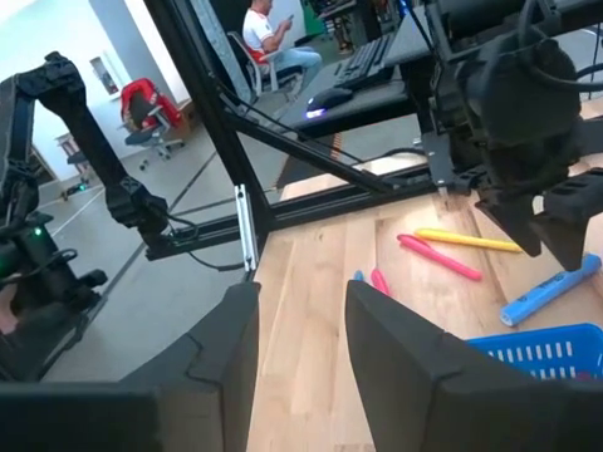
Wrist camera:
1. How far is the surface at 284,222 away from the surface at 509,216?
396 millimeters
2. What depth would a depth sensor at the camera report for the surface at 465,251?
534 millimeters
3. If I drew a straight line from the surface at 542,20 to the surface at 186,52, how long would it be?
453 millimeters
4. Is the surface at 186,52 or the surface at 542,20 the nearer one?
the surface at 542,20
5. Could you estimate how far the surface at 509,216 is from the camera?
430 millimeters
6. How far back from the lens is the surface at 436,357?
69 millimeters
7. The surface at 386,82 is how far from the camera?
1040 millimeters
